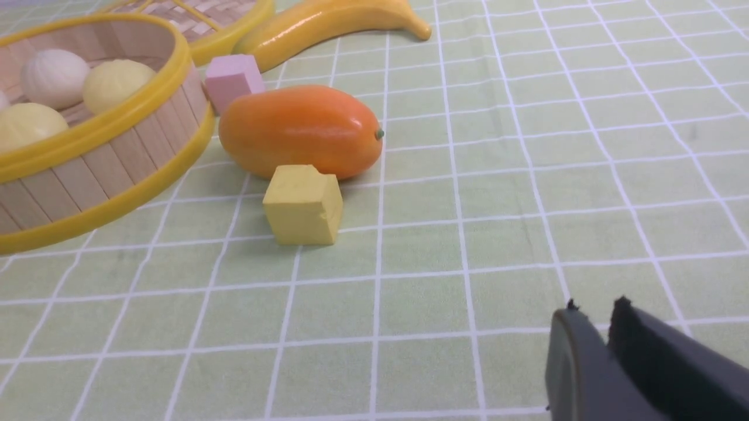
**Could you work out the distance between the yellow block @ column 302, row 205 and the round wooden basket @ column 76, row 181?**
~6.0 inches

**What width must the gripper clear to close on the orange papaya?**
~2.0 inches

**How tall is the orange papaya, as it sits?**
~2.1 inches

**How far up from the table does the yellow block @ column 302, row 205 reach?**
~1.3 inches

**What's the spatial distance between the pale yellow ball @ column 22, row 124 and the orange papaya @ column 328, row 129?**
~8.4 inches

